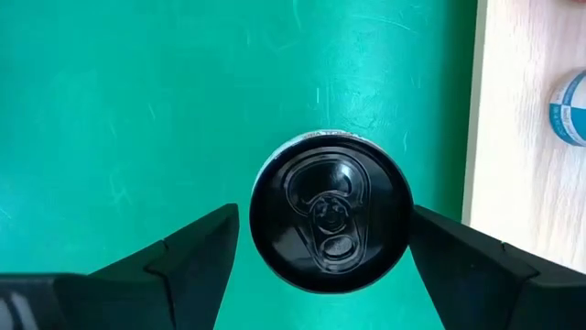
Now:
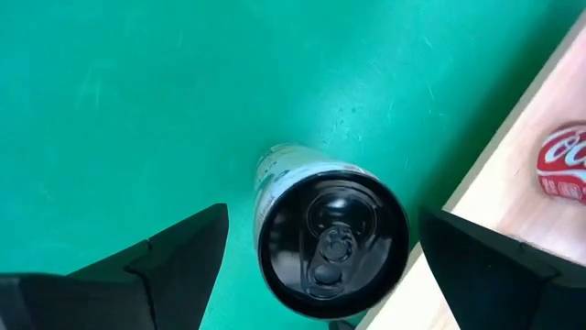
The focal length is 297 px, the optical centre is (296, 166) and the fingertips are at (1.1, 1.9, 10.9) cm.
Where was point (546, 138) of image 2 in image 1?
out of view
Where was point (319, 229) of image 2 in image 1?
[306, 203]
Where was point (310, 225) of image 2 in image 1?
[294, 202]
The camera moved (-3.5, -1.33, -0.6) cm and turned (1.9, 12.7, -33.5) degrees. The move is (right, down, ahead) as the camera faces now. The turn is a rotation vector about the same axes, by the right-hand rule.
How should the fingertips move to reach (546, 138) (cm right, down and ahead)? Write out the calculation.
Match in image 1: out of view, so can't triangulate
Estimated depth ≈ 22.9 cm
Right of the camera ≈ 19.5 cm
Down from the camera ≈ -2.2 cm
From the fingertips = (right, down, depth) - fingertips = (19.5, -2.2, 22.9) - (1.1, 1.9, 10.9) = (18.4, -4.1, 12.0) cm
Would closing now pinch that exact spot? no
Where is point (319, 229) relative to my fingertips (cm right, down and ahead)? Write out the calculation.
Match in image 1: (306, 203)
Lens distortion: small
Without the rotation = (306, 203) rotated by (-1.9, -12.7, 33.5) degrees = (217, 194)
Shift in x = 217 - 319 = -102 px
Pixels from centre = 217 - 296 = -79 px
Depth = (focal length · move right - pixels from centre · move ahead) / shift = (297 · (-3.5) - (-79) · (-0.6)) / (-102) = (-1039.5 - 47.4) / (-102) = -1086.9 / (-102) = 10.7 cm
Right of the camera = (x - centre x) · depth / focal length = (319 - 296) · 10.7 / 297 = 0.8 cm
Down from the camera = (y - centre y) · depth / focal length = (229 - 166) · 10.7 / 297 = 2.3 cm
From the fingertips = (right, down, depth) - fingertips = (0.8, 2.3, 10.7) - (1.1, 1.9, 10.9) = (-0.3, 0.4, -0.2) cm
Would closing now pinch that exact spot? yes
